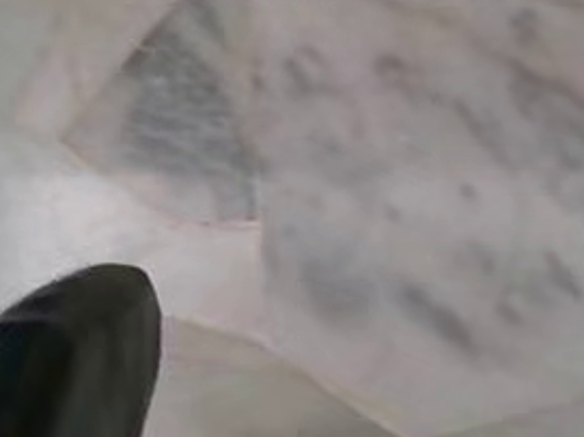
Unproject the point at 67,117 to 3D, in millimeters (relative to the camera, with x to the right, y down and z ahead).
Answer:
(-196, -88, 759)

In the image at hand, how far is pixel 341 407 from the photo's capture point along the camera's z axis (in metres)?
0.666

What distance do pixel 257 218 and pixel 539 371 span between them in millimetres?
252

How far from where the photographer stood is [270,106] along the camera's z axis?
2.389ft

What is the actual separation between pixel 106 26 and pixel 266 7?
14.7 centimetres

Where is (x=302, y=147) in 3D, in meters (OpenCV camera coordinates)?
(0.009, -0.058, 0.716)

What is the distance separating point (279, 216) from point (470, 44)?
0.213 metres

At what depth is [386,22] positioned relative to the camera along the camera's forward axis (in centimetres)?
73.0

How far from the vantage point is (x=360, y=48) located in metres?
0.728

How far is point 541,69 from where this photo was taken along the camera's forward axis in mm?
702

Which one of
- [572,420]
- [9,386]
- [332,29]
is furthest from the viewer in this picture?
[332,29]

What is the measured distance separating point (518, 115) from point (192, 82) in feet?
0.897

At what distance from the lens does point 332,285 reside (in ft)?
2.256

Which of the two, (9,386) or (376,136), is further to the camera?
(376,136)

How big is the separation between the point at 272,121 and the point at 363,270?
14.7cm

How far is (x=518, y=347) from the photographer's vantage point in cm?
65.9

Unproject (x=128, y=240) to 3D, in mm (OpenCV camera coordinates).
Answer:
(-136, 19, 720)

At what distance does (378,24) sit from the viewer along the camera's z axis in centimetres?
73.0

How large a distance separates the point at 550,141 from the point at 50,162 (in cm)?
42.0

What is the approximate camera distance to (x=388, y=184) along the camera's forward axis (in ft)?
2.294

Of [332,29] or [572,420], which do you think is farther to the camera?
[332,29]

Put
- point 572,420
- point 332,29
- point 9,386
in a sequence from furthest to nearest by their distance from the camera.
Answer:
point 332,29
point 572,420
point 9,386
